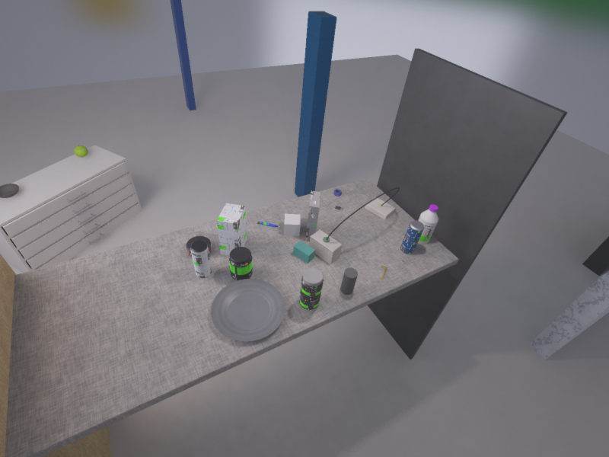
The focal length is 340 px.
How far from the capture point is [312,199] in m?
1.223

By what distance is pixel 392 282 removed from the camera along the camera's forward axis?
1197 mm

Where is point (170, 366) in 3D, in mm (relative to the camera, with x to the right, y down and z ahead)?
(-363, 374, 919)

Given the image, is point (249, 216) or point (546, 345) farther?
point (546, 345)

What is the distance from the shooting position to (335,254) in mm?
1213

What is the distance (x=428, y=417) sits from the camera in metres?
1.727

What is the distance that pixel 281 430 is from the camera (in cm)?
162.7

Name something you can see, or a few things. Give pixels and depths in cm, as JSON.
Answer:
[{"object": "cylinder", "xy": [349, 281], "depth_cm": 109.5}, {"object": "can", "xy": [201, 259], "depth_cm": 107.8}, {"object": "box", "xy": [313, 214], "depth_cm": 121.9}, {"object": "block", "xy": [304, 251], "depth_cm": 121.5}]

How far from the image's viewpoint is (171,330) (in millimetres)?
995

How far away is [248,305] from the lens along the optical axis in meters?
1.075

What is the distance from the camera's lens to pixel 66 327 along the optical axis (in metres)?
0.977

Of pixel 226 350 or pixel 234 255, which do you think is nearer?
pixel 226 350

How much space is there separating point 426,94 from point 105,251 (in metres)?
1.336

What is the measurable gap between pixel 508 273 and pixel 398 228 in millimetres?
1605

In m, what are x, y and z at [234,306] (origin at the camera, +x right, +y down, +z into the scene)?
(-0.222, 0.245, 1.068)

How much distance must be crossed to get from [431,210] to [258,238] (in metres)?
0.658

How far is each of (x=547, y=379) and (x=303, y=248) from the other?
1.738m

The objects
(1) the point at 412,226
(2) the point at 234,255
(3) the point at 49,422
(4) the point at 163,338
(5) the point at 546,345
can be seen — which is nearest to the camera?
(3) the point at 49,422
